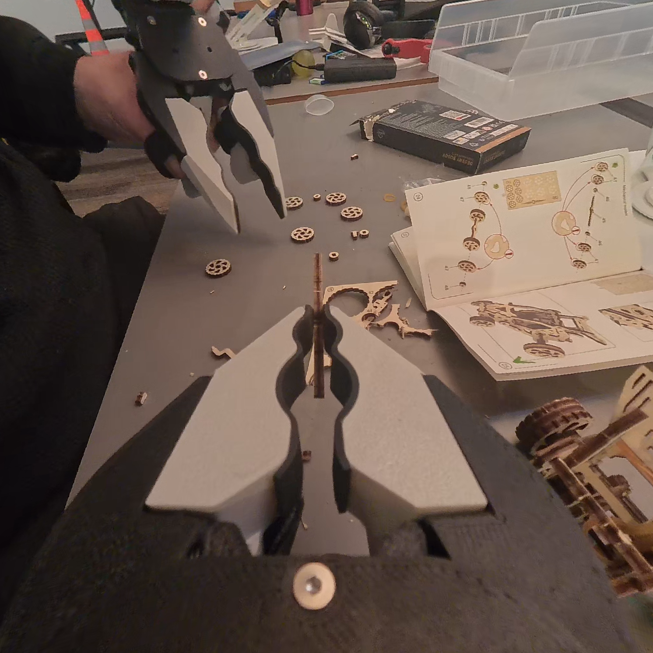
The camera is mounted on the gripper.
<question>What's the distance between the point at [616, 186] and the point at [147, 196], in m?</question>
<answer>That's roughly 2.181 m.</answer>
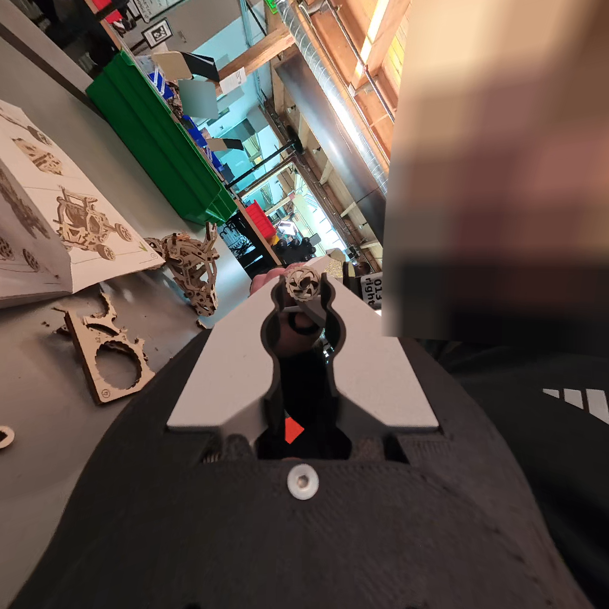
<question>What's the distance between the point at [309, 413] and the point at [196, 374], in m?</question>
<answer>That's roughly 0.294 m.</answer>
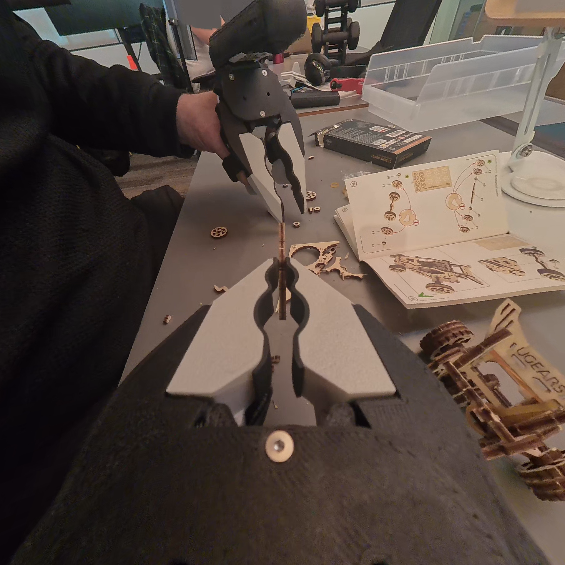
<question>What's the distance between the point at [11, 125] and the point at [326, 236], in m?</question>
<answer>That's roughly 0.273 m.</answer>
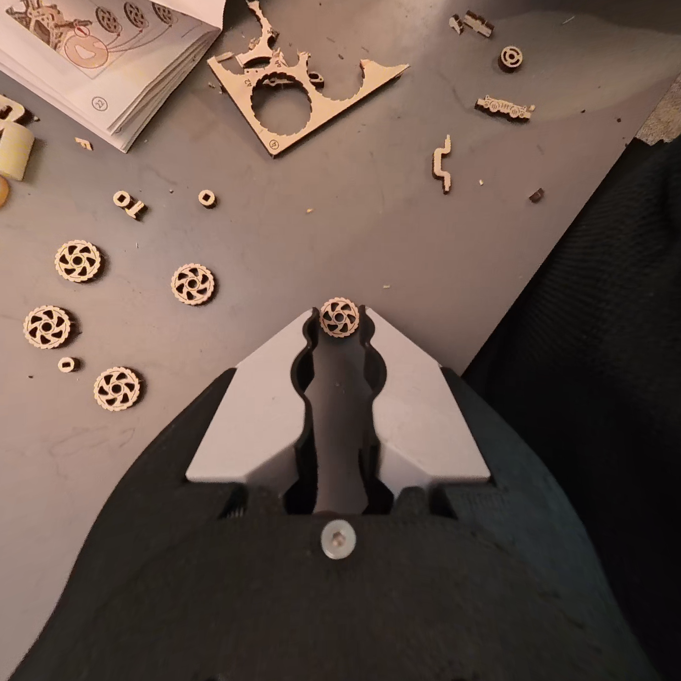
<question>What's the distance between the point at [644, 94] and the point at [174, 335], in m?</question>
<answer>That's roughly 0.313 m.</answer>
